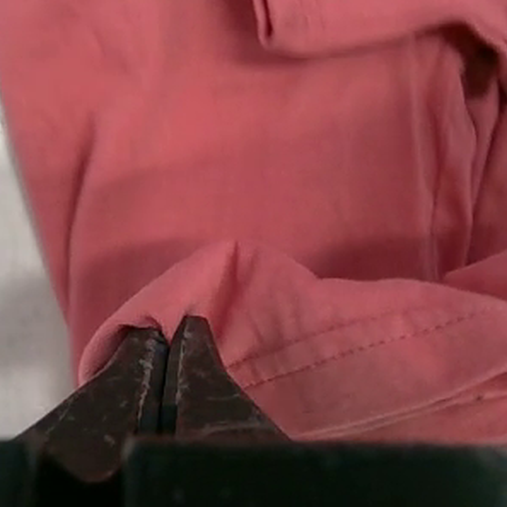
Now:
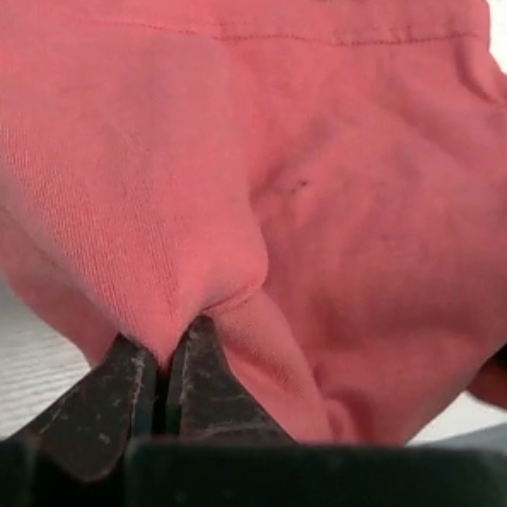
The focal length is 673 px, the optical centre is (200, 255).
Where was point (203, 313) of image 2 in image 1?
moved
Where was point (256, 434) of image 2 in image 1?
on the gripper
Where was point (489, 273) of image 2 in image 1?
out of view
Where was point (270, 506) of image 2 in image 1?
on the gripper
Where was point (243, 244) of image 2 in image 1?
moved
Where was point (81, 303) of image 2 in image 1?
moved
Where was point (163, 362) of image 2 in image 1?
on the gripper
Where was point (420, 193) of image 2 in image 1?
out of view
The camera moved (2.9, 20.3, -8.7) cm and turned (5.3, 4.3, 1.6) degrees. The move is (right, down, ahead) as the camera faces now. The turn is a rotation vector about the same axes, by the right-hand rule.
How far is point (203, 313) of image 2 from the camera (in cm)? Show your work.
In image 1: it moved, so can't triangulate
Estimated depth: about 14.4 cm
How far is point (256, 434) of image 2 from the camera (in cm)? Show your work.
In image 1: it moves with the camera, so can't triangulate
Estimated depth: about 8.3 cm
